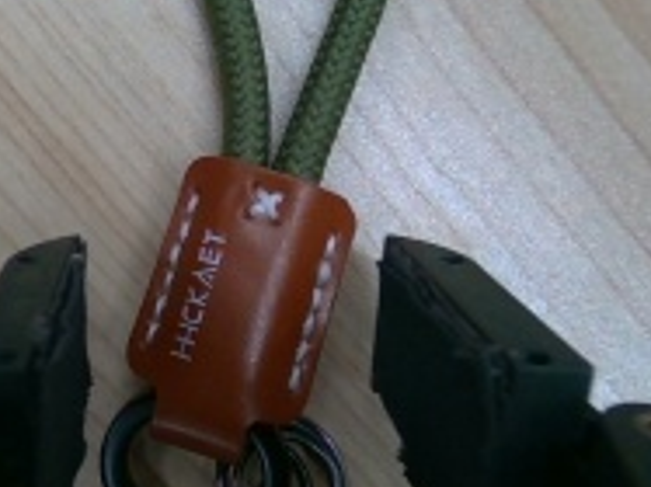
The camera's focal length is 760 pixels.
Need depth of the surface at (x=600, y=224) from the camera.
12.5 centimeters
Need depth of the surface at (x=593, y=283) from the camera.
12.4 centimeters
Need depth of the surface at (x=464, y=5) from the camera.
12.3 centimeters
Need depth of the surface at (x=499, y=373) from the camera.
7.4 centimeters
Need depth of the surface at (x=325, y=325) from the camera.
10.6 centimeters
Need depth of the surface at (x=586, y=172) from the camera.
12.5 centimeters
